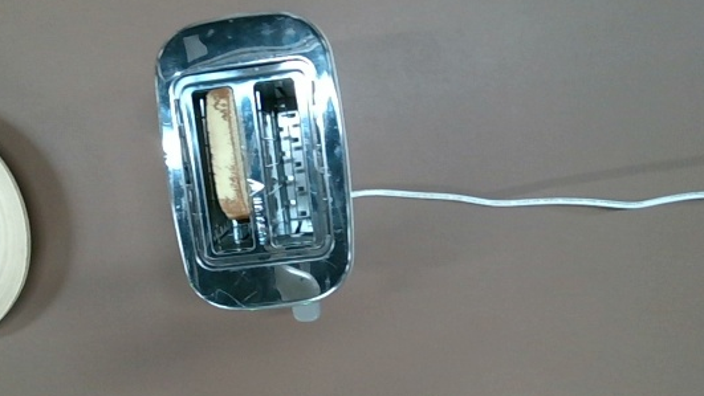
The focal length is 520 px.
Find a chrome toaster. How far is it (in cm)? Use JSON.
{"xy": [317, 171], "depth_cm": 43.6}
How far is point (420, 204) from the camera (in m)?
0.603
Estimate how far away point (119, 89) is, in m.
0.606
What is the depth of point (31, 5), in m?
0.598
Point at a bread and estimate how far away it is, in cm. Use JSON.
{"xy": [224, 155], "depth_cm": 43.7}
